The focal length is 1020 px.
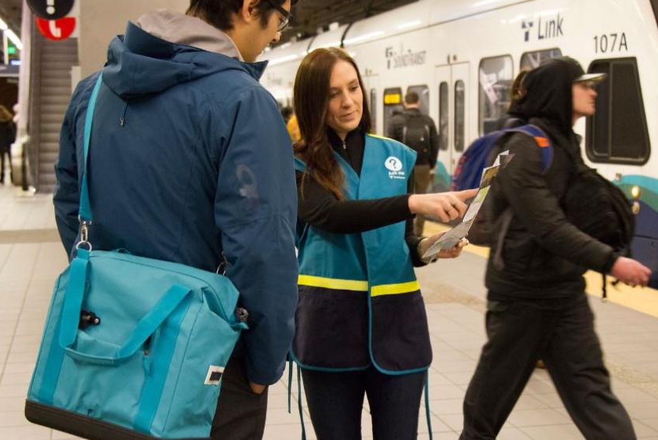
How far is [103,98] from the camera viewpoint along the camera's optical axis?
2214 mm

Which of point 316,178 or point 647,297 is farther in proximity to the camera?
point 647,297

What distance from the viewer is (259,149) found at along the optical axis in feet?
6.70

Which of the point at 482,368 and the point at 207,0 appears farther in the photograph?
the point at 482,368

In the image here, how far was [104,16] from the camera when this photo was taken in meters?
7.42

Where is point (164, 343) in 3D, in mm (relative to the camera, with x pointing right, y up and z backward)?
(-312, -234, -1941)

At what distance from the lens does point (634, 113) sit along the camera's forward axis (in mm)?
8540

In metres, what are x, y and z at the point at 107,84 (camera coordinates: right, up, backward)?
(-0.47, 0.29, -2.19)

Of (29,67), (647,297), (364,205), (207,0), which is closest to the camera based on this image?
(207,0)

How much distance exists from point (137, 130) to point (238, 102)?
23 centimetres

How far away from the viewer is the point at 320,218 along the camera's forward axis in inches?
117

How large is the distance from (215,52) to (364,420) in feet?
10.5

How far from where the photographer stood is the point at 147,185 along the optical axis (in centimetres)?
211

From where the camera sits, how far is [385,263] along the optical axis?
118 inches

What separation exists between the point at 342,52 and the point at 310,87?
15 cm

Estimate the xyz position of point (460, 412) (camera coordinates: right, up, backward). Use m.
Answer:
(0.67, -0.97, -5.17)

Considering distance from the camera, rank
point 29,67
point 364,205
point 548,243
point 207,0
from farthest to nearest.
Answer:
point 29,67, point 548,243, point 364,205, point 207,0

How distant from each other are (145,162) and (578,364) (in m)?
2.25

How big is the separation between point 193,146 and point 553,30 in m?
8.02

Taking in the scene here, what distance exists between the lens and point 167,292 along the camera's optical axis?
6.46 ft

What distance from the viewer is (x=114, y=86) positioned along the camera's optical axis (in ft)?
7.07

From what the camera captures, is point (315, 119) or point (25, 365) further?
point (25, 365)

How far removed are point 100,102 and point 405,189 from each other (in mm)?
1139
